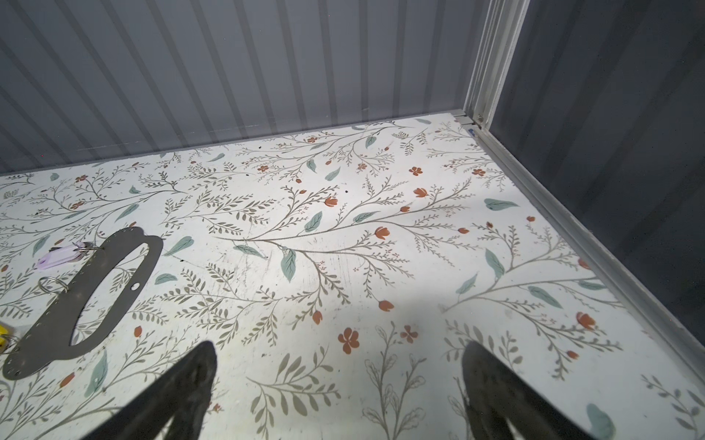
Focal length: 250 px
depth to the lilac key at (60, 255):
0.27 m
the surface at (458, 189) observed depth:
0.29 m
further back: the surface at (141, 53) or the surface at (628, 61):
the surface at (141, 53)
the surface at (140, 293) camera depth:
0.24 m
